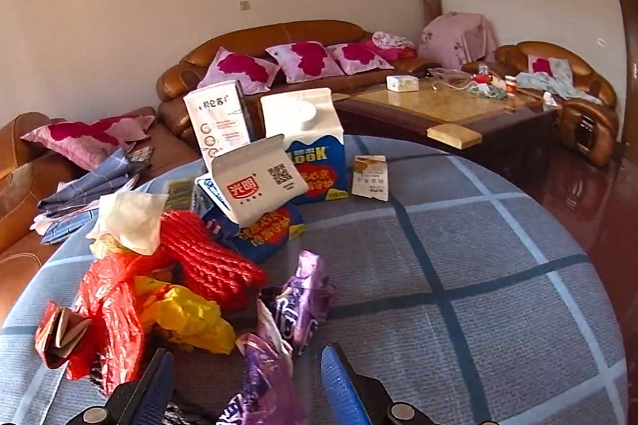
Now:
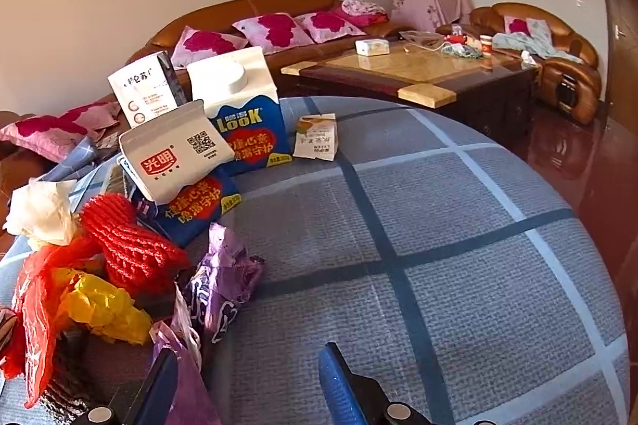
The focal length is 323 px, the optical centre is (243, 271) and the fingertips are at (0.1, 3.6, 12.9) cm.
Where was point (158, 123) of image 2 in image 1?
[244, 151]
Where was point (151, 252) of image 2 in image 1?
[238, 270]
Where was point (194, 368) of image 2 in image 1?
[287, 376]
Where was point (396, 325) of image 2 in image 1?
[445, 346]
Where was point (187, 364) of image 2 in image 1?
[282, 372]
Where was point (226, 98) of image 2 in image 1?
[297, 133]
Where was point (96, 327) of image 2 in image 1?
[180, 335]
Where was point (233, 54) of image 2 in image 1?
[303, 92]
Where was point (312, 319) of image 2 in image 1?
[378, 338]
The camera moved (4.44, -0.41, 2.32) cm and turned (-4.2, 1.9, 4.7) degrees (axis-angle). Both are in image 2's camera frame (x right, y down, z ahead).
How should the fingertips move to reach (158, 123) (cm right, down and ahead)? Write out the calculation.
In image 1: (244, 151)
Lens distortion: too large to triangulate
Depth by eye ≈ 20.0 cm
Right of the camera ≈ -5.9 cm
Down from the camera ≈ -10.2 cm
From the fingertips = (right, down, depth) - fingertips = (-5.9, -10.2, 20.0) - (0.1, 3.6, 12.9) = (-6.0, -13.8, 7.1) cm
Would closing now pinch that exact spot? no
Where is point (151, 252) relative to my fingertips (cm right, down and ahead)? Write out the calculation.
In image 1: (238, 270)
Lens distortion: small
Corrected for the turn = (238, 270) rotated by (4.2, -1.9, -4.7) degrees = (226, 247)
Shift in x = 226 - 151 = 75 px
Pixels from centre = 226 - 243 = -17 px
Depth = (focal length * move right - pixels from centre * move ahead) / shift = (323 * 4.44 - (-17) * 2.32) / 75 = (1434.12 - (-39.44)) / 75 = 1473.56 / 75 = 19.6 cm
Right of the camera ≈ -5.8 cm
Down from the camera ≈ -1.2 cm
From the fingertips = (right, down, depth) - fingertips = (-5.8, -1.2, 19.6) - (0.1, 3.6, 12.9) = (-5.9, -4.8, 6.7) cm
Would closing now pinch that exact spot? no
